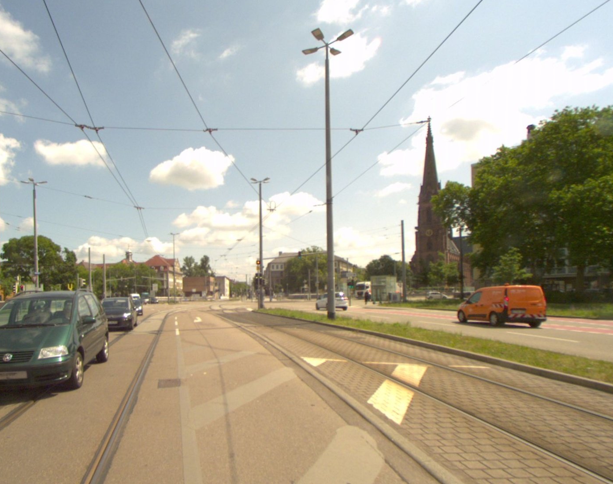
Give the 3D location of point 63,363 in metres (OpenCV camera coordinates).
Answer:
(-3.82, 1.88, 5.45)

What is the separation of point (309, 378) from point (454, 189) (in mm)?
54844

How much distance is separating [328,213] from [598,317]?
16.7 m

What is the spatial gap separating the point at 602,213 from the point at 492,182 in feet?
41.1

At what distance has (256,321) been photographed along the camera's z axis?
23555 millimetres

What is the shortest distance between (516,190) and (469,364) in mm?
41729

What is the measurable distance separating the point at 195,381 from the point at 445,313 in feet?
93.4

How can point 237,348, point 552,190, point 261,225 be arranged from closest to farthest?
point 237,348 → point 261,225 → point 552,190

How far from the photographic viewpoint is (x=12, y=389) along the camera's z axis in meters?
4.81

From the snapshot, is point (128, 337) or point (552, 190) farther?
point (552, 190)

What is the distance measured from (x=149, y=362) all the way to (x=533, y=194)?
147 ft

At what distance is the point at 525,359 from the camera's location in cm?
1012

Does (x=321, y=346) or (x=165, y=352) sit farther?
(x=321, y=346)

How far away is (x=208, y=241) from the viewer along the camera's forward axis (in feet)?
93.8

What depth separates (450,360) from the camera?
10144mm

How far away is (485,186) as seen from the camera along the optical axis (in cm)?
5736

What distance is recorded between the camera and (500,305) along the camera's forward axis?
749 inches

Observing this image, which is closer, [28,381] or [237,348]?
[28,381]

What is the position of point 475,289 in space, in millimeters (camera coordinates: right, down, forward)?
(27030, 8626, 75224)

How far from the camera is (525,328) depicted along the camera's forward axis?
65.3ft

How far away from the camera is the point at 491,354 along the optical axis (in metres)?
10.5

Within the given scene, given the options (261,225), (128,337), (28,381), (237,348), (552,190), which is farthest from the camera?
(552,190)

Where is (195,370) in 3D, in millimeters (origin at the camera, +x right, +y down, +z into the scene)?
(-2490, 2820, 8282)
